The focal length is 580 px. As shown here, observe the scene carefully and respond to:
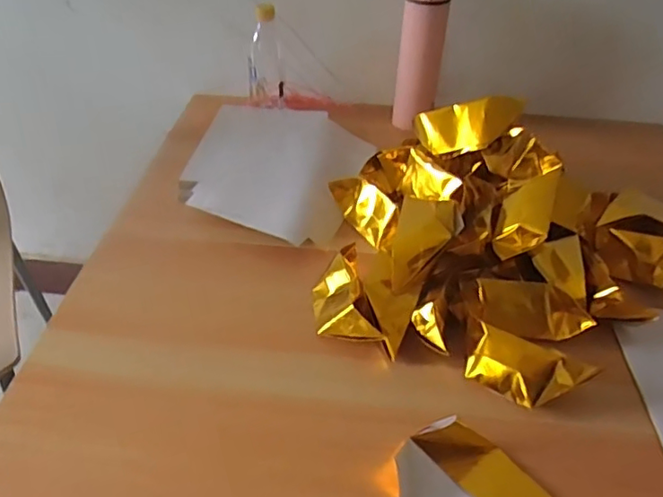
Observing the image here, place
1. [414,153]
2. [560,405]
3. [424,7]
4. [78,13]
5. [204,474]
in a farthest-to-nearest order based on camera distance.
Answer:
[78,13] > [424,7] > [414,153] > [560,405] > [204,474]

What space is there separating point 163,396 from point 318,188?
31.9 cm

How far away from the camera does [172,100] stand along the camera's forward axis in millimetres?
942

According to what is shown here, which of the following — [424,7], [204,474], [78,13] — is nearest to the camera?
[204,474]

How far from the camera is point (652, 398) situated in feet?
1.762

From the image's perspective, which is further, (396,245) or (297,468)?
(396,245)

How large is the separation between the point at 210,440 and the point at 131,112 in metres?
0.635

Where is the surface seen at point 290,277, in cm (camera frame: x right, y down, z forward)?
(-4.6, 3.2, 64.1)

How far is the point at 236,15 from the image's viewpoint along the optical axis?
2.904ft

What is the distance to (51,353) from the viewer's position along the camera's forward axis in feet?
1.782

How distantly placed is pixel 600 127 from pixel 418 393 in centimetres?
62.2

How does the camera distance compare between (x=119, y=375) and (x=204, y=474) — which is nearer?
(x=204, y=474)

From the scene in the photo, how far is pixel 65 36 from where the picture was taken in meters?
0.881

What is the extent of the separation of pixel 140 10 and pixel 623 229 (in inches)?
29.46

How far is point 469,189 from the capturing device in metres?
0.668

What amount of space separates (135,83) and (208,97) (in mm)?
126

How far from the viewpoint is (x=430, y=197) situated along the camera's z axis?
645mm

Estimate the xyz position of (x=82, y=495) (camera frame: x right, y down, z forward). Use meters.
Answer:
(-0.199, 0.198, 0.454)

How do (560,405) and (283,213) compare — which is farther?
(283,213)

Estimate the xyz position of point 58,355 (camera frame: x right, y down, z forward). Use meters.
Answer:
(-0.263, 0.103, 0.544)

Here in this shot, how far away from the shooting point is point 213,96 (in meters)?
0.916

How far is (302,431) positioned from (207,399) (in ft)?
0.313

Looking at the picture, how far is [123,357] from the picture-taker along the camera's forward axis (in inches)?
22.09
